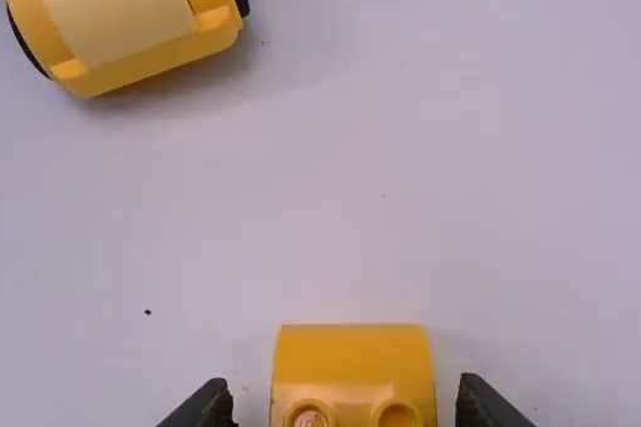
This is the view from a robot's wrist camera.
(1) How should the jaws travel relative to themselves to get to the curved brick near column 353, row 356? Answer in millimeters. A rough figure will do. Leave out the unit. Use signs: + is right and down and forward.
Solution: +1, -10, +2
